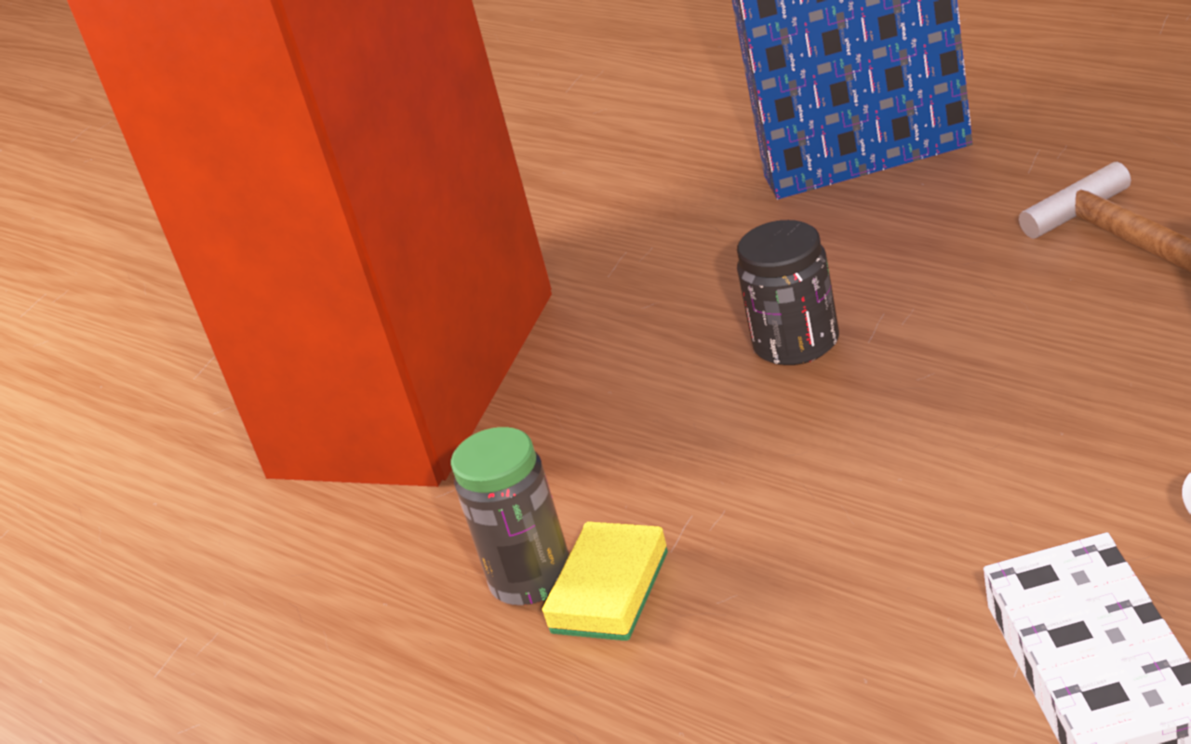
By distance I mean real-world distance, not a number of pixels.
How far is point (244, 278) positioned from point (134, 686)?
33.2 cm

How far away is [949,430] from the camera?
4.699 feet

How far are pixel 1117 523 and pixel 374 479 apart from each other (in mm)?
615

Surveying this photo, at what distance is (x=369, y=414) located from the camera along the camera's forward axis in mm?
1488

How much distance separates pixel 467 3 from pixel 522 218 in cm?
21.4

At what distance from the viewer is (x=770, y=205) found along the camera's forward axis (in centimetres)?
177.0

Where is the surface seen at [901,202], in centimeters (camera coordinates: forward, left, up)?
(172.3, -29.4, 16.3)

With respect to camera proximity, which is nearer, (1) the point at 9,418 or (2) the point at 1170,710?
(2) the point at 1170,710

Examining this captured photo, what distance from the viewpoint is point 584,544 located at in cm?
137.5

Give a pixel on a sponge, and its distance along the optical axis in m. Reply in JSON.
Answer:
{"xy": [606, 581], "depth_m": 1.335}

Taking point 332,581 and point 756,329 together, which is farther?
point 756,329

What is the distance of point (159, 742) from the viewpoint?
4.387ft

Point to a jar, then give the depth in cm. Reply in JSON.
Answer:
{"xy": [510, 514], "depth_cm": 131.3}

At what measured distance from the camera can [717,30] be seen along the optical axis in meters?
2.116

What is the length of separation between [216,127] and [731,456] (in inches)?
19.11

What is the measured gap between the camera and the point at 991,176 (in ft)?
5.661

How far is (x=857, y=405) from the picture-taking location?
1.484 meters

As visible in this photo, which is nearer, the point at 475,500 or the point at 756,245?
the point at 475,500

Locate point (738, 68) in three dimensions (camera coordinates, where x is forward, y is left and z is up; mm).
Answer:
(2025, -162, 344)
